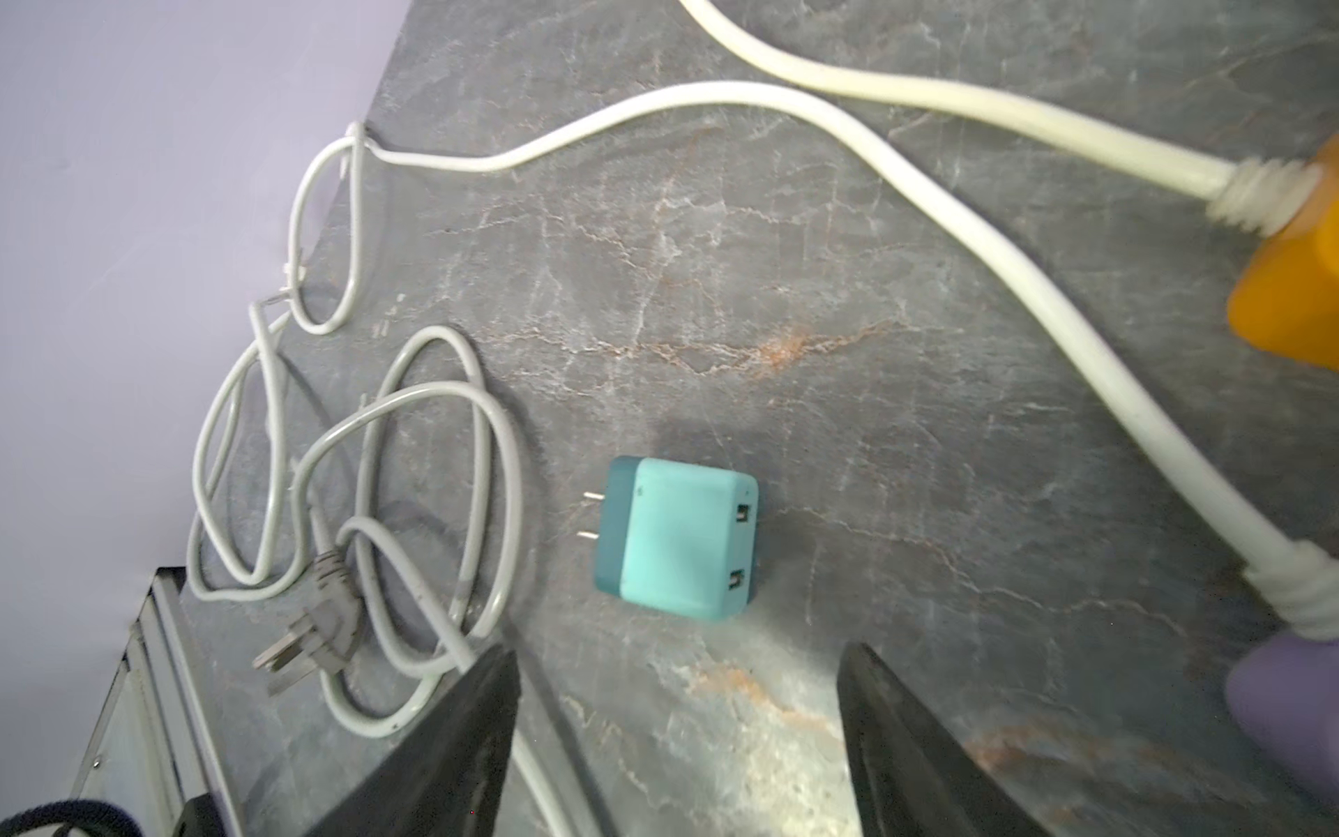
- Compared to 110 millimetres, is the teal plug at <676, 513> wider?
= no
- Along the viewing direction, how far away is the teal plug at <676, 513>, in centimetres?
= 14
